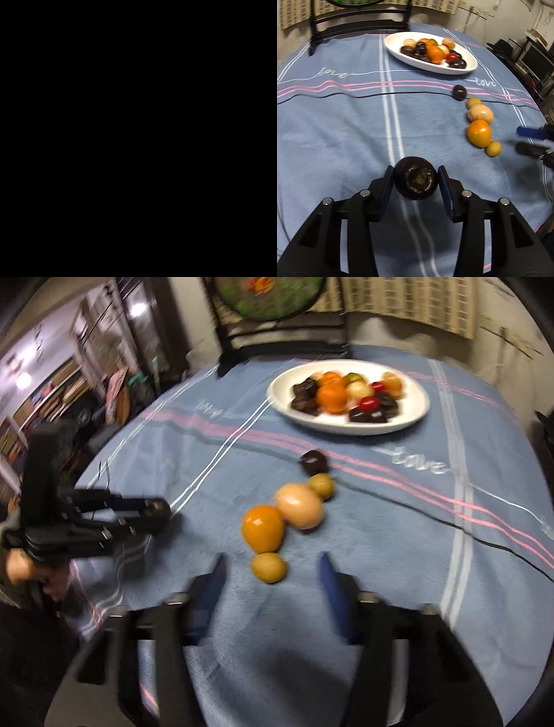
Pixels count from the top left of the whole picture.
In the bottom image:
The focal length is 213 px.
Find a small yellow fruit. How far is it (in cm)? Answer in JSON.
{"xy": [269, 567], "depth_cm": 16.1}
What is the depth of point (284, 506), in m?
0.180
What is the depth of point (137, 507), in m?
0.203
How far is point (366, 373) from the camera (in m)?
0.331
